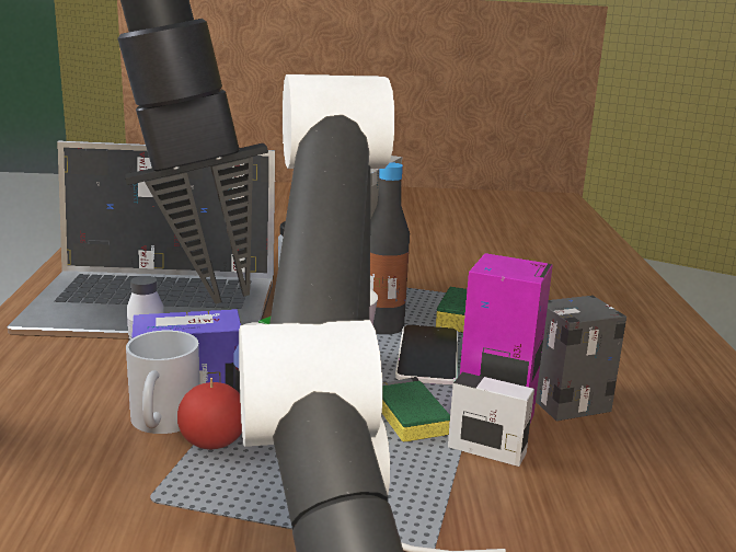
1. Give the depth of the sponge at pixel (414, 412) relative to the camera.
That's 89.6 centimeters.
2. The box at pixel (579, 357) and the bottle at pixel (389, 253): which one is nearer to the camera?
Closer: the box
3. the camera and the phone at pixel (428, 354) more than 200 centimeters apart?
no
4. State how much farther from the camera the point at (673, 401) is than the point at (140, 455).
15.0 centimeters more distance.
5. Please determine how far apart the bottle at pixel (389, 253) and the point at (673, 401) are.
Just about 40.0 centimeters.
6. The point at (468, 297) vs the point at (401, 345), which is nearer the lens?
The nearer one is the point at (468, 297).
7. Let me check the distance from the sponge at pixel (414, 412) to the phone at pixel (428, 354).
Around 18.2 centimeters.
